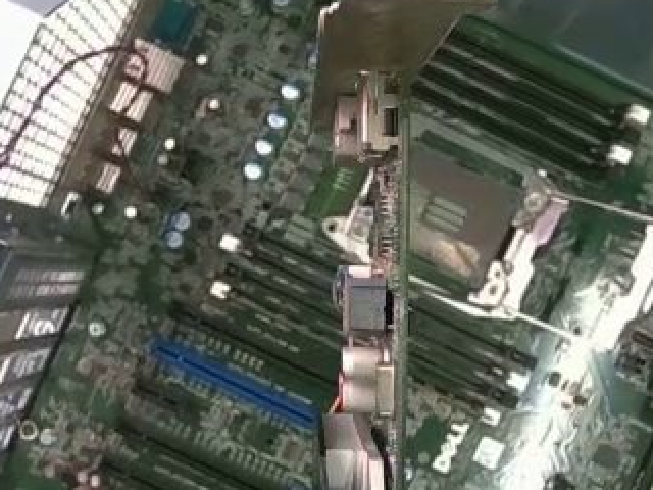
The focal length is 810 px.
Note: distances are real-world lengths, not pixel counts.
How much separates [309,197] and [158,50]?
3.74 inches

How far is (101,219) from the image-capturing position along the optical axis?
0.384 m

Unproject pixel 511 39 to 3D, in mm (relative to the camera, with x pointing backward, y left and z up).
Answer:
(-390, -88, 97)

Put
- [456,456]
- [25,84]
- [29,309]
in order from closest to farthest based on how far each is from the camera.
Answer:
[25,84] < [29,309] < [456,456]

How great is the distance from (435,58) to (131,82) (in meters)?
0.142

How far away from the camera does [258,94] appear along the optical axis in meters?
0.390

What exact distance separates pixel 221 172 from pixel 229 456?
0.449 ft

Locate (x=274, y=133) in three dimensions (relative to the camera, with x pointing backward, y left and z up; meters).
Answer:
(-0.387, 0.025, 0.052)

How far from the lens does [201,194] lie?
0.388 m

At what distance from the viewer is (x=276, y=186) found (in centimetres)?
38.8

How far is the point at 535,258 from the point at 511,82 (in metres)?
0.084

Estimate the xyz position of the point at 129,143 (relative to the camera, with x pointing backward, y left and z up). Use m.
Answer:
(-0.374, 0.091, 0.046)

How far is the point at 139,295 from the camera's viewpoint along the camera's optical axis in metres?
0.387

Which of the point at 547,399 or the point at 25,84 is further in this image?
the point at 547,399

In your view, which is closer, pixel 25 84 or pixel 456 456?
pixel 25 84

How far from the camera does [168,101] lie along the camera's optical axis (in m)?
0.390

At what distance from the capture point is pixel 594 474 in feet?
1.252

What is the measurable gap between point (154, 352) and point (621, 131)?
0.242 metres

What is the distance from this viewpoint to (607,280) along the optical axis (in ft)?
1.264

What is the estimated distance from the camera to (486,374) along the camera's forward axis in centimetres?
38.2

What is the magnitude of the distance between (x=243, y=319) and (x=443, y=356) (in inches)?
3.83

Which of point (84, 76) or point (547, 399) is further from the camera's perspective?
point (547, 399)

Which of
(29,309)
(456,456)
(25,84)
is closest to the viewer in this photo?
(25,84)
